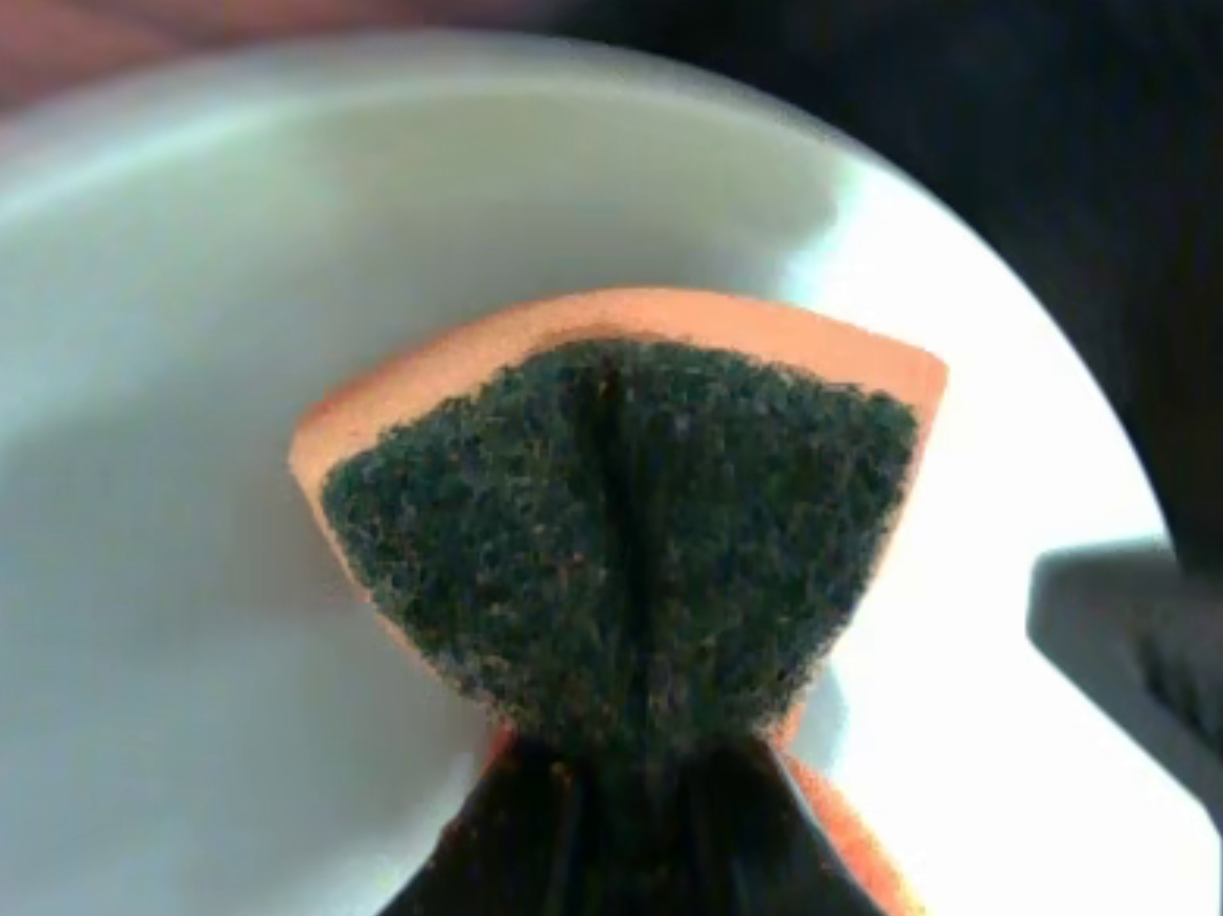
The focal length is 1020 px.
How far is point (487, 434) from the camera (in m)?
0.08
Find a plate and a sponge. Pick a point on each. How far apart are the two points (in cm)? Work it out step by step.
Plate: at (29, 697), depth: about 9.8 cm
Sponge: at (606, 478), depth: about 8.0 cm
Difference across the image: about 6.1 cm
Depth difference = 9.8 - 8.0 = 1.8 cm
Straight-line distance = sqrt(difference across the image^2 + depth difference^2) = sqrt(6.1^2 + 1.8^2) = 6.4 cm
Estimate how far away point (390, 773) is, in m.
0.11
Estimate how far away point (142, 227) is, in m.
0.09
